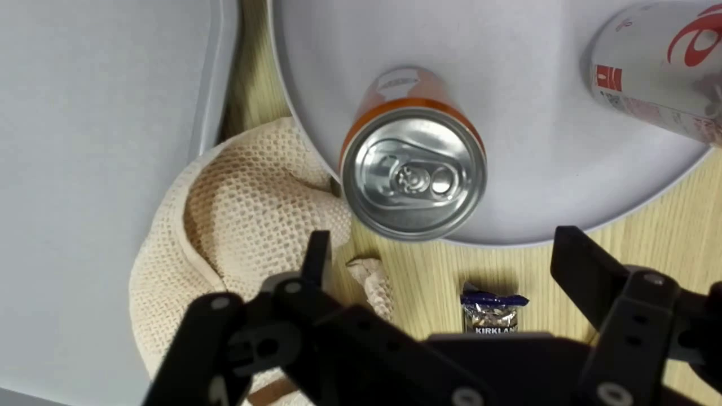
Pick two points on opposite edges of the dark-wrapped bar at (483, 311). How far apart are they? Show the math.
True span ≈ 4.0 cm
Edges: (460, 305), (517, 320)
Span in the image = sqrt((517 - 460)^2 + (320 - 305)^2) = 59 px
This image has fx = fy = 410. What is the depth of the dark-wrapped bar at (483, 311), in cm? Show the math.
Depth = focal length * true span / span in the image = 410 * 4.0 / 59 = 27.8 cm
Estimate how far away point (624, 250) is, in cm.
27.9
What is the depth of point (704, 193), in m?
0.261
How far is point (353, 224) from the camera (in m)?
0.280
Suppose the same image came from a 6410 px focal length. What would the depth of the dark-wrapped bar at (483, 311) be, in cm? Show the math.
Depth = focal length * true span / span in the image = 6410 * 4.0 / 59 = 434.6 cm
